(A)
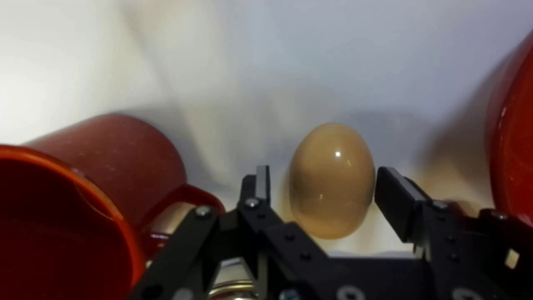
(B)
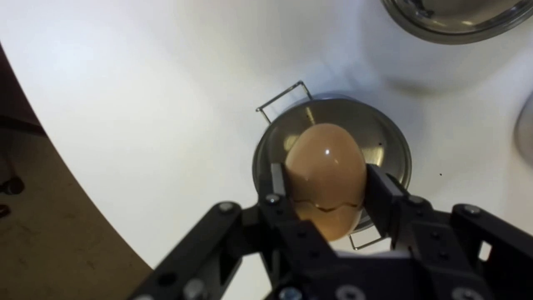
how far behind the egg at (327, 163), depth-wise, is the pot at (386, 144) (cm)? 3.9 cm
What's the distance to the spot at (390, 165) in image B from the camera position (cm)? 19.9 cm
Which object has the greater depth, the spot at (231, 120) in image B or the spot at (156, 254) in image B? the spot at (156, 254) in image B
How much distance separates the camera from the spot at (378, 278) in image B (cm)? 8.8 cm
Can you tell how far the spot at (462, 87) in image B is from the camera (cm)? 20.9 cm
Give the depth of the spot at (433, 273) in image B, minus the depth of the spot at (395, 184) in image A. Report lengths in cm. -6.9 cm
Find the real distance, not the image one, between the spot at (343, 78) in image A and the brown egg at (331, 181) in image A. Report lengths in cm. 5.9 cm
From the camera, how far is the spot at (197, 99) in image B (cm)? 23.7 cm
